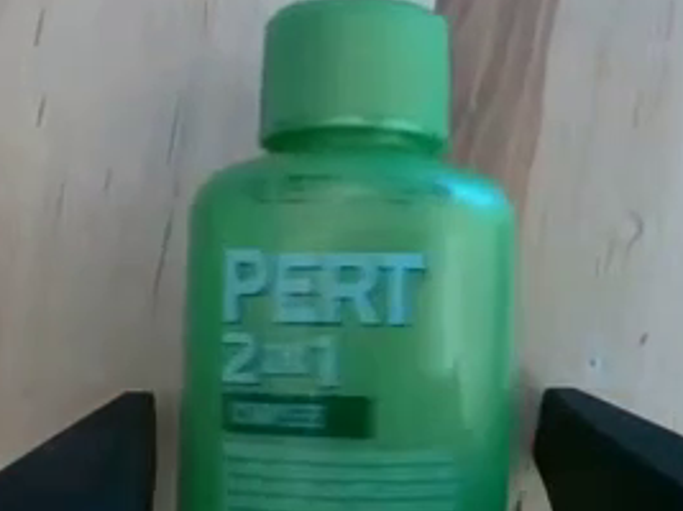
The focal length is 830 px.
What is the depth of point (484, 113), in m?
0.11
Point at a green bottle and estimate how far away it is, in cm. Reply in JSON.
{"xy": [351, 238], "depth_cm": 8.4}
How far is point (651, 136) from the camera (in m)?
0.11
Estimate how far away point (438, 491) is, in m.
0.08
